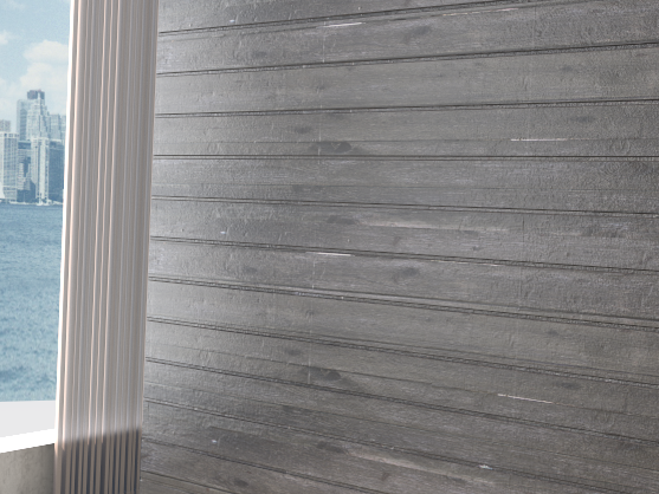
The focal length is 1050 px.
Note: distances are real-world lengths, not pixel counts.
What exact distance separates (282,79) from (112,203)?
42.7 inches

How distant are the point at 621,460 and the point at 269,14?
5.04 feet

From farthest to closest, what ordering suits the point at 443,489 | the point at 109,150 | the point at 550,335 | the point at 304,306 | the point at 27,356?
the point at 27,356, the point at 109,150, the point at 304,306, the point at 443,489, the point at 550,335

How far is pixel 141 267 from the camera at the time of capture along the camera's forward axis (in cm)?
386

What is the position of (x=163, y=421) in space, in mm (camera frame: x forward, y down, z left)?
(3221, 537, 510)

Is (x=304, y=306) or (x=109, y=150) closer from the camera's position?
(x=304, y=306)

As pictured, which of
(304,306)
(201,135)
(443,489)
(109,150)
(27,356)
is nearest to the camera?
(443,489)

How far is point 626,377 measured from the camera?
2.37 metres

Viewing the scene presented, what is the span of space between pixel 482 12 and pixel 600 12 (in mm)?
305

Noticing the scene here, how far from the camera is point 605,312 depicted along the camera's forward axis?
2.39 m

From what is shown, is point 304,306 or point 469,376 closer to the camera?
point 469,376

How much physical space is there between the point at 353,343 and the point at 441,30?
848mm

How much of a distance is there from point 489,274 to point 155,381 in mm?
1199

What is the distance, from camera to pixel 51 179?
104 ft

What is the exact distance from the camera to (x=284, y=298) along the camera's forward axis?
116 inches

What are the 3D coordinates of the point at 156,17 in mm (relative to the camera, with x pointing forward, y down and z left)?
(3857, -846, 636)

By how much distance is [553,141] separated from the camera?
2.47 metres

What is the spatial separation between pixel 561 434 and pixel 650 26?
3.12ft

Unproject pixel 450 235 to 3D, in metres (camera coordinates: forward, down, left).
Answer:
(2.63, -0.03, -0.30)

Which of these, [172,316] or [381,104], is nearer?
[381,104]

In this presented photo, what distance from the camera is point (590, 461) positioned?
7.92 ft

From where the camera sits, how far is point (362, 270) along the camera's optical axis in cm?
279

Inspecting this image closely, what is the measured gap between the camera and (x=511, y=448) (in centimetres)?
253
